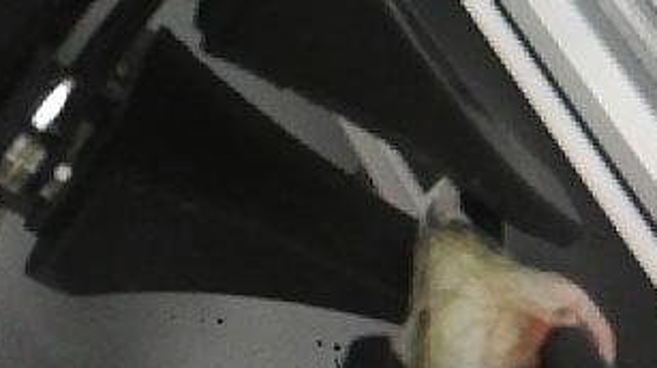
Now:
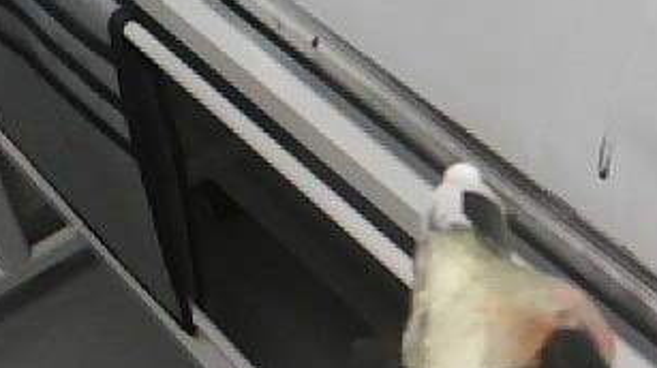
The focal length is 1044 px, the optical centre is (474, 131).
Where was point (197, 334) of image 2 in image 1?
hidden
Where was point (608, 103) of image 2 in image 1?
out of view
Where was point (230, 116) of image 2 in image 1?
out of view
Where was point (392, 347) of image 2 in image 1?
on the gripper
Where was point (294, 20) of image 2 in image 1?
out of view
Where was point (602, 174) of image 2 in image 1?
out of view
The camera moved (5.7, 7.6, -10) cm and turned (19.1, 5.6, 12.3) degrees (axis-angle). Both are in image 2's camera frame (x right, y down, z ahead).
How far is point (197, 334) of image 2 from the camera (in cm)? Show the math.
Match in image 1: hidden, so can't triangulate
Depth ≈ 76.1 cm
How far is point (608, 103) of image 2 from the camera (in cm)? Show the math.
Match in image 1: out of view, so can't triangulate
Depth ≈ 29.3 cm
